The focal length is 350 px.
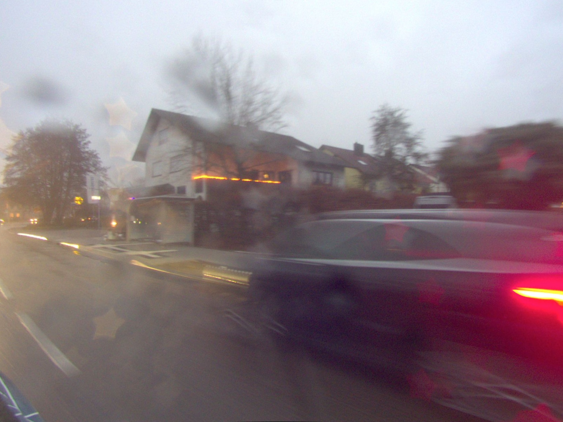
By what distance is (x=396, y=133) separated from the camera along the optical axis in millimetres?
25750

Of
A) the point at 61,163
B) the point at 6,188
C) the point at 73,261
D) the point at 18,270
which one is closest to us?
the point at 18,270

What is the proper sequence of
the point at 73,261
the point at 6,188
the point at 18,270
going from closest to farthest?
the point at 18,270 → the point at 73,261 → the point at 6,188

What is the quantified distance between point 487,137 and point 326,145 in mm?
35825

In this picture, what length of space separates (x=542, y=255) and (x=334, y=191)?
1288 centimetres

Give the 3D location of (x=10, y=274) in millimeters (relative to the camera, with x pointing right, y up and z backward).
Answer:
(-7109, -1634, -9230)

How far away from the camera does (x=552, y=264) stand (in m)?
2.35

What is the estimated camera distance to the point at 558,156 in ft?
30.3

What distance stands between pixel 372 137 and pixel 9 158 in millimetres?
57774

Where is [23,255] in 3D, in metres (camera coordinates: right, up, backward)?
(-10.73, -1.81, -14.59)

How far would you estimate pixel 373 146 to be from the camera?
97.8ft

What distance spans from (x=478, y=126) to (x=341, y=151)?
33780mm

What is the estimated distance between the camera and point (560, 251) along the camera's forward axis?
8.17 feet

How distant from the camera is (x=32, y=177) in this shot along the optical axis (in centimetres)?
5224

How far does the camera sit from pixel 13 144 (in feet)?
190

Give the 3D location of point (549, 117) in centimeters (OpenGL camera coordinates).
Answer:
(767, 260, -1005)

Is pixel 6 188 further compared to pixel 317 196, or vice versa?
pixel 6 188

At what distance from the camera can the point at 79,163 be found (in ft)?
167

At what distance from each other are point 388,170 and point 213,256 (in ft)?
62.5

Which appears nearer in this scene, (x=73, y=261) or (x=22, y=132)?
(x=73, y=261)

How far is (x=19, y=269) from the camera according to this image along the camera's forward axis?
34.2 feet

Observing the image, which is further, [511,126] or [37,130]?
[37,130]

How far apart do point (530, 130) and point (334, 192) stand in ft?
24.1
